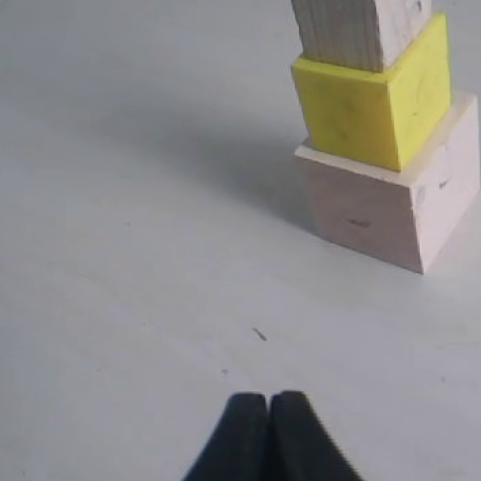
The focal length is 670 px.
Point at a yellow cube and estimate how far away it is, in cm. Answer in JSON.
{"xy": [375, 118], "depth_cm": 34.4}
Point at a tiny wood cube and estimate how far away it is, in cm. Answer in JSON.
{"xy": [381, 214], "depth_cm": 38.7}
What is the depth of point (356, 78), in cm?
33.2
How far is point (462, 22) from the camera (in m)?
0.565
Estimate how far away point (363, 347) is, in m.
0.397
